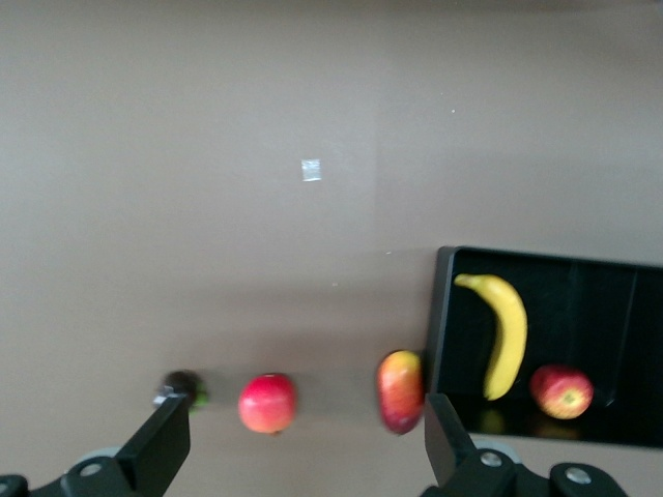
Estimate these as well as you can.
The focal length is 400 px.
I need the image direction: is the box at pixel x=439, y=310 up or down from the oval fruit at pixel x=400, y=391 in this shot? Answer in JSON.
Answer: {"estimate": "up"}
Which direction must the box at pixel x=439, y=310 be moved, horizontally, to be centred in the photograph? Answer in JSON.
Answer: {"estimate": "left"}
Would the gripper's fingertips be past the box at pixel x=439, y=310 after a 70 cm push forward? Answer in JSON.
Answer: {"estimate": true}
